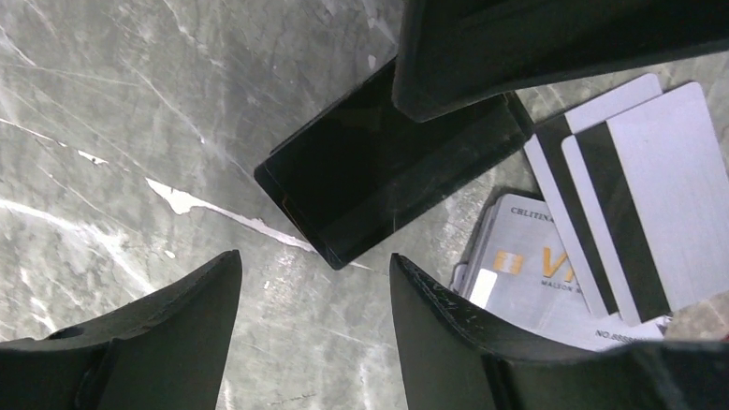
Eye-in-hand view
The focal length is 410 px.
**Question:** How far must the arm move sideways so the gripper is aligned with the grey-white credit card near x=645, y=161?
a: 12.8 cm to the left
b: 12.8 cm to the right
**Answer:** b

